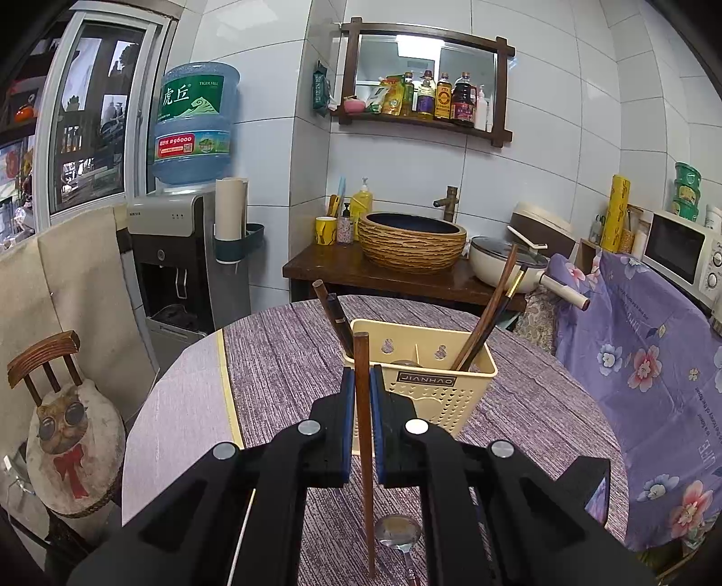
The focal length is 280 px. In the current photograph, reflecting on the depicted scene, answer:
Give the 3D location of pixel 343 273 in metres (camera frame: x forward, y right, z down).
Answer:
(0.827, -0.056, -0.088)

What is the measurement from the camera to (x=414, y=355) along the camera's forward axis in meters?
0.296

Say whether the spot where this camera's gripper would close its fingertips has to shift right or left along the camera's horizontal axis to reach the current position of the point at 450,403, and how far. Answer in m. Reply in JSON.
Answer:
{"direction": "right", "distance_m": 0.084}

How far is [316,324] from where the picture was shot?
0.550 m

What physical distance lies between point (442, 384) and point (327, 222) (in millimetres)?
931

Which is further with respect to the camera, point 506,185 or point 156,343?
point 506,185

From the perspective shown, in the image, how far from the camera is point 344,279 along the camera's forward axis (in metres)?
0.827

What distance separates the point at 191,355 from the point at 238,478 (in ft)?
1.457

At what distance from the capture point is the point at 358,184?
113.0 centimetres

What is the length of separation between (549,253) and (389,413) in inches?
42.16

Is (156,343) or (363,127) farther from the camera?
(363,127)

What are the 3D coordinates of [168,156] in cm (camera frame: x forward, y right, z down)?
(54.1, -53.4, -40.5)

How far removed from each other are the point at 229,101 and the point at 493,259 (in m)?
0.930

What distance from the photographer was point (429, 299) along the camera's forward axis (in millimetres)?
831

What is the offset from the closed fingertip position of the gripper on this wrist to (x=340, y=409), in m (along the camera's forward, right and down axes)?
(-0.047, -0.007, -0.001)

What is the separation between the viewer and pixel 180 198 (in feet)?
1.864

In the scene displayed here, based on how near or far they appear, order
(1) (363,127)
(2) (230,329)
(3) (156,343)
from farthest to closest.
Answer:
(1) (363,127) > (3) (156,343) > (2) (230,329)

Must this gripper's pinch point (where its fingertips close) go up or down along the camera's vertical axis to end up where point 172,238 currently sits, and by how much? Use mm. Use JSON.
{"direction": "up", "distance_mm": 211}

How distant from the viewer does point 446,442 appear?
66mm

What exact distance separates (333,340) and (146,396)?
0.866 metres

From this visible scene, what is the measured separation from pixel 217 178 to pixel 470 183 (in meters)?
0.986

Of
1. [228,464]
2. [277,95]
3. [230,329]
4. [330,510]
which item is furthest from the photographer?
[277,95]

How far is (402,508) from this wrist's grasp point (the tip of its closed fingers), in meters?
0.217

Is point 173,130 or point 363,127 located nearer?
point 173,130

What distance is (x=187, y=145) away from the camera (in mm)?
547

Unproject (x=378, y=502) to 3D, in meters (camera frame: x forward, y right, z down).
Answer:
(0.241, 0.018, 0.215)

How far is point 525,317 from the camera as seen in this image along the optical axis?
0.785m
